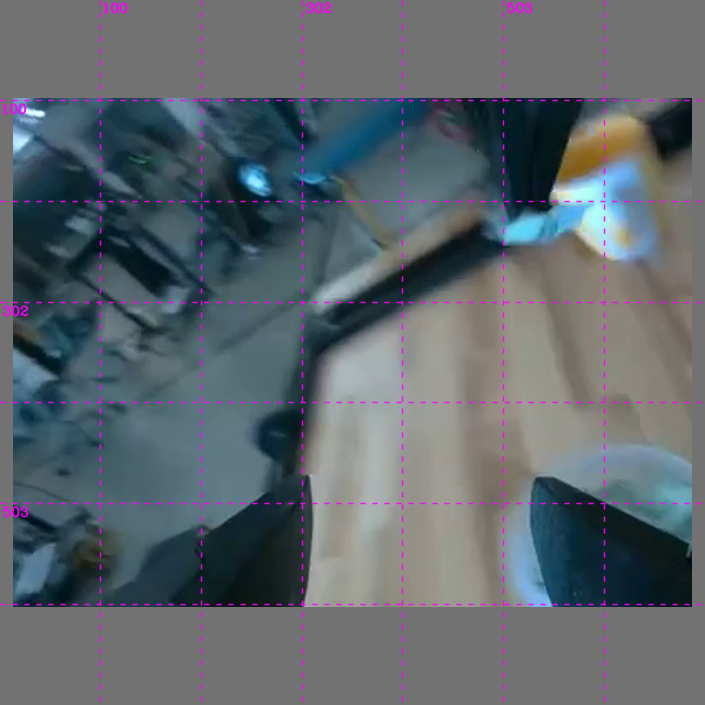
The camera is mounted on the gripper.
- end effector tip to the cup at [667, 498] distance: 21 cm.
